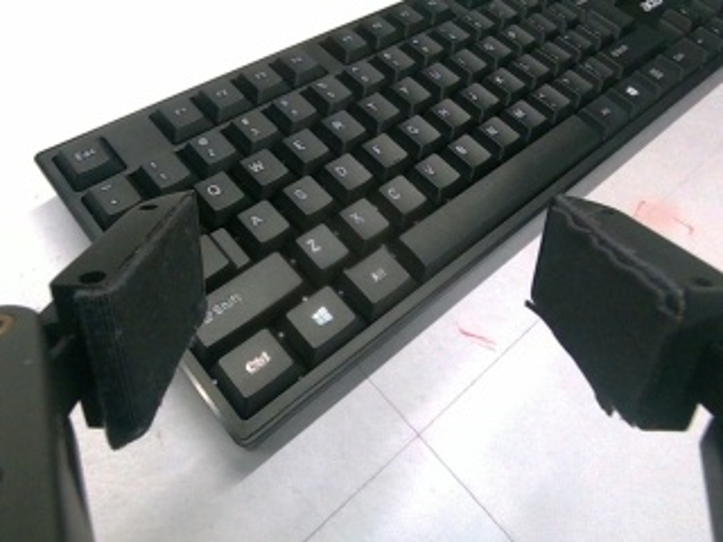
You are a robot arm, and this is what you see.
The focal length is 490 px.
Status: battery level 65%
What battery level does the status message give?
The battery level is 65%.

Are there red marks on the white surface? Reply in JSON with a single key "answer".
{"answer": "yes"}

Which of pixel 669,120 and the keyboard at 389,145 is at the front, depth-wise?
the keyboard at 389,145

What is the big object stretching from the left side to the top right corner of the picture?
A black computer keyboard

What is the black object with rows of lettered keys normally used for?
Typing on a computer

